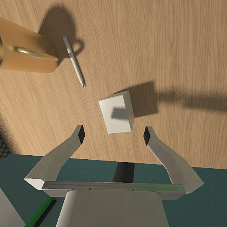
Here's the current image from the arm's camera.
Prompt: How far is it, along the gripper's heading, from the fingertips to the mug, in millimetres? Answer in a sentence.
Response: The fingertips would come level with the mug after a forward move of 117 millimeters.

Prompt: Quick one: fingertip distance to the block, in millimetres? Answer in a sentence.
Response: The straight-line distance between the gripper tips and the block is 39 millimeters.

Prompt: how far ahead of the gripper tips is the pen along its axis
Use millimetres. Answer in a sentence.
Response: In the pointing direction, the distance still to close between the jaws and the pen is 152 millimeters.

Prompt: On which side, left or right, of the fingers is the mug? Answer in a sentence.
Response: The side of the gripper that the mug is on is the left.

